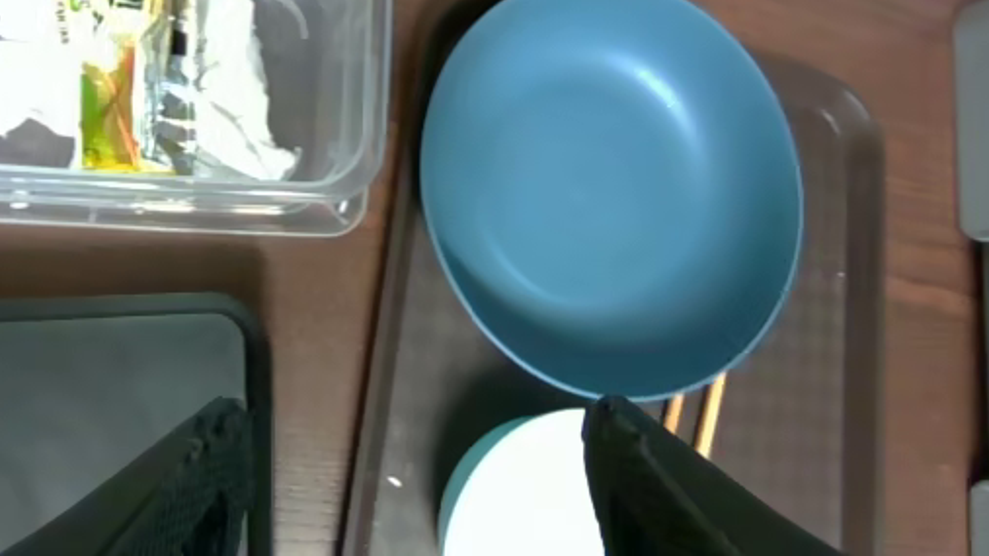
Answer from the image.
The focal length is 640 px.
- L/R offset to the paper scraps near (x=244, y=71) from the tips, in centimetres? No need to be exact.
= left: 7
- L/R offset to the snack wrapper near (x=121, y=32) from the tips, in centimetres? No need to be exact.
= left: 11
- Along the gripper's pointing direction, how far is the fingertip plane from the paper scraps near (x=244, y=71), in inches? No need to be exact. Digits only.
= 8
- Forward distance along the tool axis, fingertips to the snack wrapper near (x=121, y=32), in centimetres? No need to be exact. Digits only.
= 18
